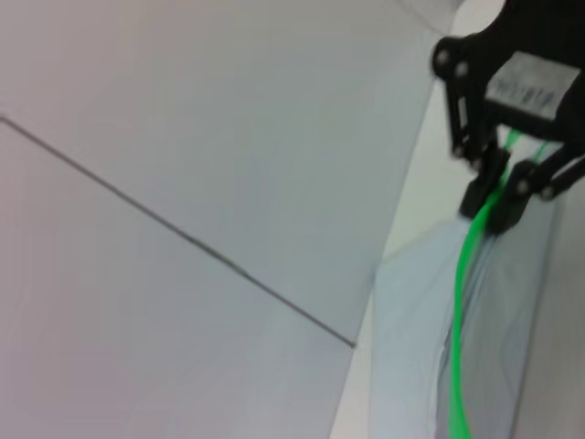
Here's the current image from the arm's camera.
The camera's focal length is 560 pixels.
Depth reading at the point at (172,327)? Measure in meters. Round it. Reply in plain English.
The point at (172,327) sits about 0.39 m away.
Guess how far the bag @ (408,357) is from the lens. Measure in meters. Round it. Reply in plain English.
I'd estimate 0.42 m.
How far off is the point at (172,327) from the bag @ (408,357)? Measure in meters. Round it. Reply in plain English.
About 0.18 m, straight-line.
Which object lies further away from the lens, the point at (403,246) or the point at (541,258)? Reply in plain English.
It would be the point at (403,246).
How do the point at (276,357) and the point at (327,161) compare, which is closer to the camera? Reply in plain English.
The point at (276,357) sits closer.
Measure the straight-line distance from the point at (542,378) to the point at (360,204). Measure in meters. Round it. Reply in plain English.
I get 0.24 m.
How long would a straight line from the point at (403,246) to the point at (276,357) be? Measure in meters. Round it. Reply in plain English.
Just about 0.16 m.
